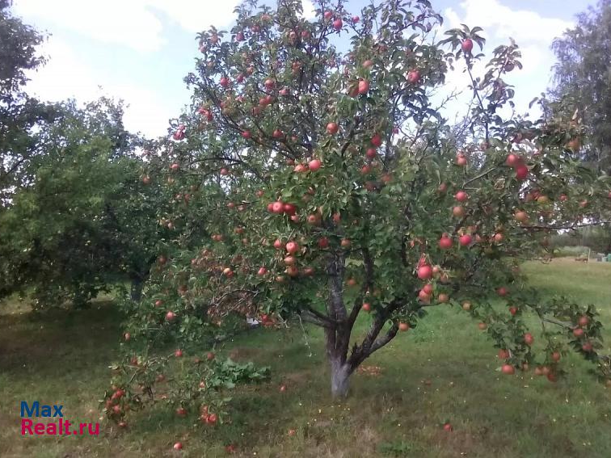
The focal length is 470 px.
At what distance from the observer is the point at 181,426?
508 cm

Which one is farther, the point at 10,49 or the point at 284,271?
the point at 10,49

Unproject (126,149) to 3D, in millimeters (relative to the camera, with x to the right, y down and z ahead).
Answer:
(-4818, -2156, 12786)

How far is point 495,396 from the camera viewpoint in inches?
225

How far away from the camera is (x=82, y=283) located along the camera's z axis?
9477 mm

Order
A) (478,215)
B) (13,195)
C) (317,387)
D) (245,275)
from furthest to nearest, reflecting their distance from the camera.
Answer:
(13,195) → (317,387) → (245,275) → (478,215)

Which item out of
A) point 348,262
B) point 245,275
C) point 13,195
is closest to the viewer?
point 245,275

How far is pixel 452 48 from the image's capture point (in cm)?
346

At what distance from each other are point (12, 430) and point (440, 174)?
5267mm

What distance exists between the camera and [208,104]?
5.28 m

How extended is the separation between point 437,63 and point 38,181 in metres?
6.15

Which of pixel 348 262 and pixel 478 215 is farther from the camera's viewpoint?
pixel 348 262

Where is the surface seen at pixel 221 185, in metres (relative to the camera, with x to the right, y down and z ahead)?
(-1.06, -0.56, 6.03)

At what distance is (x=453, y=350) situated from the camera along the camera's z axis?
7.80m

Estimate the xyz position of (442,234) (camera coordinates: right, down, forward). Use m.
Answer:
(0.93, 0.04, 3.19)

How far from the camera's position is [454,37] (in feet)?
11.2

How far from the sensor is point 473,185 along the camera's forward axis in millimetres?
3579

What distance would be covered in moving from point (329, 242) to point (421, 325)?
6.43 meters

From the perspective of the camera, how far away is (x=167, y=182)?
5.53 m

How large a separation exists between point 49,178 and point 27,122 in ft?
5.09

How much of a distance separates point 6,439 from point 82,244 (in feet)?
15.8

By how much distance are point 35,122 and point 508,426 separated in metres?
8.39

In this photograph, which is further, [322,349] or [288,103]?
[322,349]
